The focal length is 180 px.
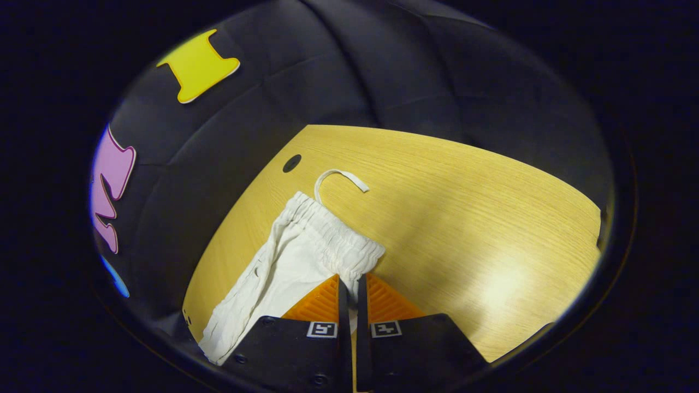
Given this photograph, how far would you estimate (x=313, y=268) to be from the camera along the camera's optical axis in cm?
15.9

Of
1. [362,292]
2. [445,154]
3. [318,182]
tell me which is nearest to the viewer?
[362,292]

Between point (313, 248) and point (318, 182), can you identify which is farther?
point (318, 182)

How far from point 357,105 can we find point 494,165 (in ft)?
1.517

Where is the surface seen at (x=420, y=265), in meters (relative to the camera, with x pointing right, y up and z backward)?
(0.059, -0.061, -0.128)

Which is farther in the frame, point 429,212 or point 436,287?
point 429,212

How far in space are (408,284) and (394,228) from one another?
0.202ft

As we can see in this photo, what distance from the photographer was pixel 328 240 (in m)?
0.165

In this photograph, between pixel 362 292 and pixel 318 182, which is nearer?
pixel 362 292

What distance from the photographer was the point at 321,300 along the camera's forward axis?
0.092m

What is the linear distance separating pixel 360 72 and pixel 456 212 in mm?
502

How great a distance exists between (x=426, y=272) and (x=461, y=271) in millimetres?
30

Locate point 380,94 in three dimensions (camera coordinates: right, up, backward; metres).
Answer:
(0.090, 0.359, -0.425)

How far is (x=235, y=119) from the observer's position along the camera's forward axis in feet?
1.039

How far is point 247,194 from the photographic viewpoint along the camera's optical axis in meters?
0.409

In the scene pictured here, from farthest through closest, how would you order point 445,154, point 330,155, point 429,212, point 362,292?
point 330,155
point 445,154
point 429,212
point 362,292

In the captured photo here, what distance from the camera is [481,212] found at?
0.125 metres

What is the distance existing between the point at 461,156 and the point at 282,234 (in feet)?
0.795

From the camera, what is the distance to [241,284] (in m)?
0.193

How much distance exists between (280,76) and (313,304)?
1.778 feet

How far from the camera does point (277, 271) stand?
0.178 m

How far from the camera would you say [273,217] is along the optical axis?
0.272 metres

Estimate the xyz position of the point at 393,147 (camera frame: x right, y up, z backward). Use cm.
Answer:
(6.2, 8.7, -23.5)
